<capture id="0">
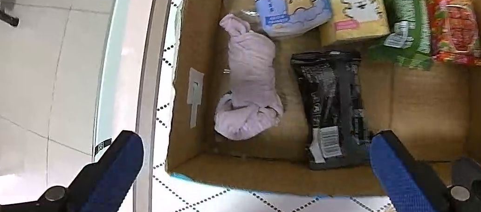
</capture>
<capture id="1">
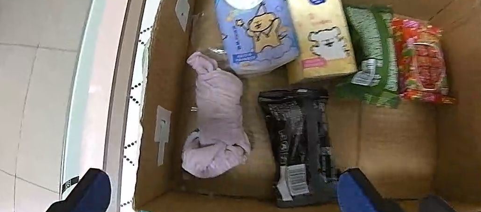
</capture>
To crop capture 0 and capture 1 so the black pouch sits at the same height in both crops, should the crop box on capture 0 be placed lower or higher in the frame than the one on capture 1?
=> Higher
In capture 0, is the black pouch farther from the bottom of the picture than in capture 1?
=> Yes
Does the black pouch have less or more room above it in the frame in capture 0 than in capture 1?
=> Less
